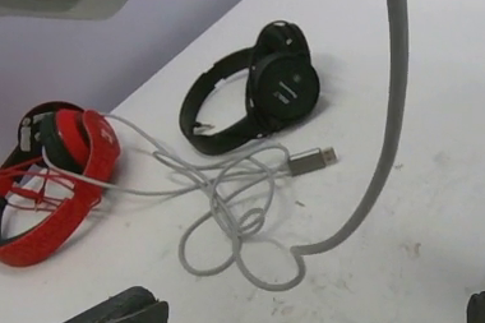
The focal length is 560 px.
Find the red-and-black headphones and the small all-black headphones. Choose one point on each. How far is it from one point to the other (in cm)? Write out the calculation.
Red-and-black headphones: at (68, 133), depth ≈ 58.1 cm
Small all-black headphones: at (282, 77), depth ≈ 54.6 cm
Difference across the image ≈ 23.4 cm
Depth difference = 58.1 - 54.6 = 3.5 cm
Distance = √(difference across the image² + depth difference²) = √(23.4² + 3.5²) = 23.7 cm
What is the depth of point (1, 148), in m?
0.702
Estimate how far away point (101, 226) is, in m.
0.582
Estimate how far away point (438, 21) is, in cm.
61.4
